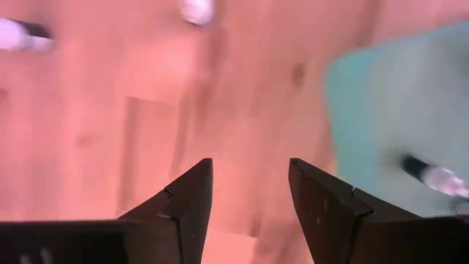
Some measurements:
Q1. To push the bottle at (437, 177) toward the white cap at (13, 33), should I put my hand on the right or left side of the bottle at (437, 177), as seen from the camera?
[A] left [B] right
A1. B

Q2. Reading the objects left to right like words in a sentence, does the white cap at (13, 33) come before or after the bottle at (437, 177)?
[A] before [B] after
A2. A

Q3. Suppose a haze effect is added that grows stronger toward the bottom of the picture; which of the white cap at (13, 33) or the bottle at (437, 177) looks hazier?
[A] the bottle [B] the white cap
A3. A

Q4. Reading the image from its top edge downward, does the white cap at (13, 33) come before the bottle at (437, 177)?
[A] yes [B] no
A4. A

